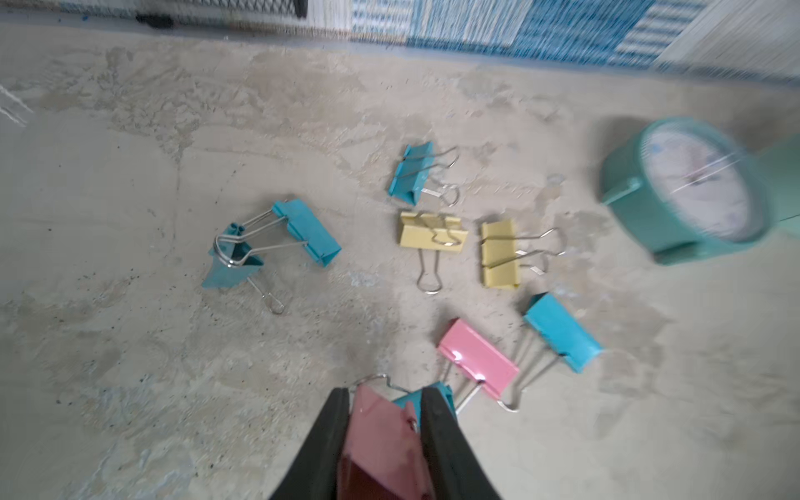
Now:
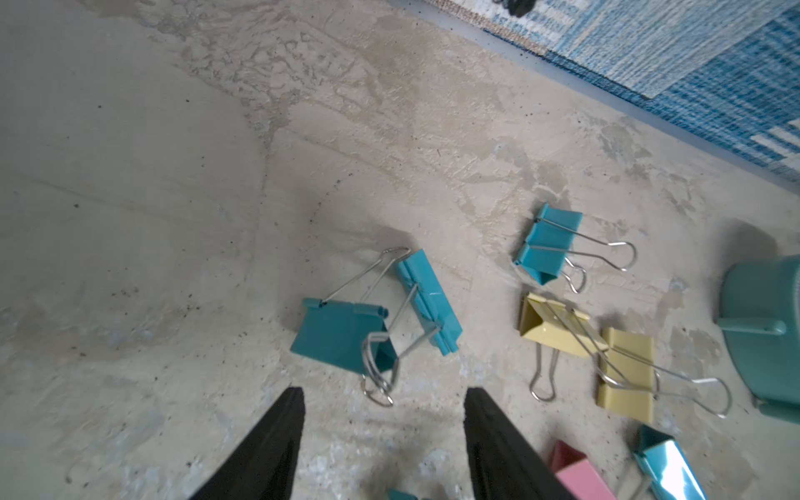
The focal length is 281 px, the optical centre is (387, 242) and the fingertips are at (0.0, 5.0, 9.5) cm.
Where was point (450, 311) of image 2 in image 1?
[326, 235]
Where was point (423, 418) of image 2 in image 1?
[324, 322]
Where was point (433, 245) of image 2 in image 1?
[317, 198]
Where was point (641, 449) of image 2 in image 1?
[526, 310]
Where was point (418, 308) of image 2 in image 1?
[290, 233]
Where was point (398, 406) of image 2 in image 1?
[301, 316]
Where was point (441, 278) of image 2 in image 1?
[324, 218]
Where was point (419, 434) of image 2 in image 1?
[321, 334]
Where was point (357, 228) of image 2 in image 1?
[253, 199]
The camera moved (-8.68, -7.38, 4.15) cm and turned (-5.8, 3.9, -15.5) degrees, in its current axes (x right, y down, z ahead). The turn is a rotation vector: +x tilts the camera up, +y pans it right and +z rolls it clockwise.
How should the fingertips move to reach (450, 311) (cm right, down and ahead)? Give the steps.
Same point in image 1: (326, 235)
Lens distortion: small
With the camera's turn undone = (326, 235) rotated by (5.8, -3.9, 15.5) degrees = (313, 187)
Shift in x = 313 - 450 = -137 px
Pixels from centre = 313 - 387 = -74 px
Depth = (focal length · move right - pixels from centre · move ahead) / shift = (281 · (-8.68) - (-74) · 4.15) / (-137) = (-2439.08 - (-307.1)) / (-137) = -2131.98 / (-137) = 15.6 cm
Right of the camera ≈ 3.5 cm
Down from the camera ≈ 3.6 cm
Offset = (right, down, depth) - fingertips = (3.5, 3.6, 15.6) - (0.0, 5.0, 9.5) = (3.5, -1.4, 6.1) cm
Between the fingers? no
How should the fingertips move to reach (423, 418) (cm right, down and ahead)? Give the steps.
Same point in image 1: (324, 322)
Lens distortion: small
With the camera's turn undone = (324, 322) rotated by (5.8, -3.9, 15.5) degrees = (290, 272)
Shift in y = 272 - 418 = -146 px
Pixels from centre = 272 - 242 = 30 px
Depth = (focal length · move down - pixels from centre · move ahead) / shift = (281 · (-7.38) - 30 · 4.15) / (-146) = (-2073.78 - 124.5) / (-146) = -2198.28 / (-146) = 15.1 cm
Right of the camera ≈ 2.0 cm
Down from the camera ≈ 8.9 cm
Offset = (right, down, depth) - fingertips = (2.0, 8.9, 15.1) - (0.0, 5.0, 9.5) = (2.0, 3.9, 5.6) cm
Between the fingers? no
